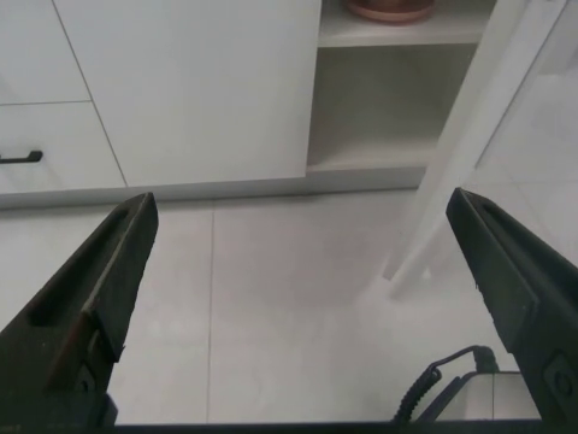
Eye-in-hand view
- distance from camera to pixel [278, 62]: 0.634 m
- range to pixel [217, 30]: 0.582 m
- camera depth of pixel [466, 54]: 0.855 m
